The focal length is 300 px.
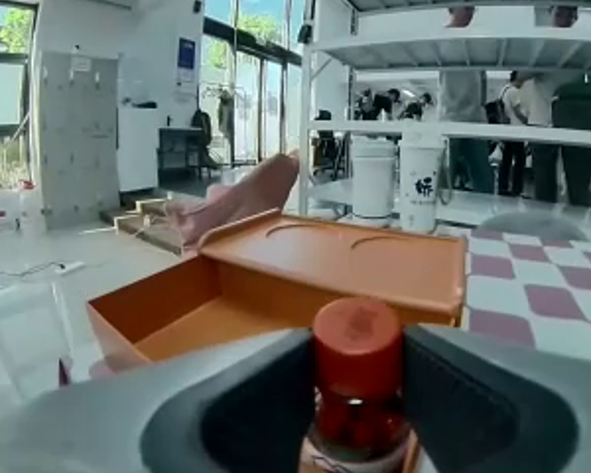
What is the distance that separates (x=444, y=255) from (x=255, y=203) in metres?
1.305

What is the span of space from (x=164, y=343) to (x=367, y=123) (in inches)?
49.54

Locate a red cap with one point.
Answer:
(357,385)

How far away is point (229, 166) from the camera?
5098 mm

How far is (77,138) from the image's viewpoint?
108.15 inches

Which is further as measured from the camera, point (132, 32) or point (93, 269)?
point (132, 32)

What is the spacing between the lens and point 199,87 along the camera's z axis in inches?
161.67

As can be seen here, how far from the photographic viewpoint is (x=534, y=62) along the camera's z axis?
1.055 metres

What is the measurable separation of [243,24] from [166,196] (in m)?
3.367

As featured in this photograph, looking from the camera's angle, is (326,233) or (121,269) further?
(121,269)

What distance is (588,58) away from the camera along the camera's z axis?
82.4 cm

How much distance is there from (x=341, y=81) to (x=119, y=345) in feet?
20.148

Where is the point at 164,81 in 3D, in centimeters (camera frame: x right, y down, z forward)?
(-184.3, -199.9, 359.2)

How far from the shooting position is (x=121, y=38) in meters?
2.945

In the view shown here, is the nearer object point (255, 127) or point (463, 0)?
point (463, 0)

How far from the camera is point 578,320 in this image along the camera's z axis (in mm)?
244

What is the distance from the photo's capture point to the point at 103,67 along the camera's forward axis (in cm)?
269.3

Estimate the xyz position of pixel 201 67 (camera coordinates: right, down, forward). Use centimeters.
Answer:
(-148.7, -244.8, 398.4)
